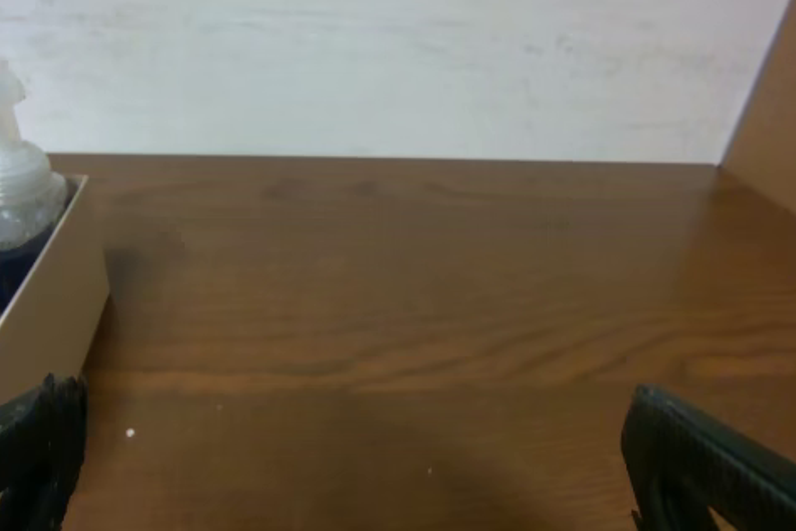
From the fingertips, the distance to the soap box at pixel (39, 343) comes to 226 mm.
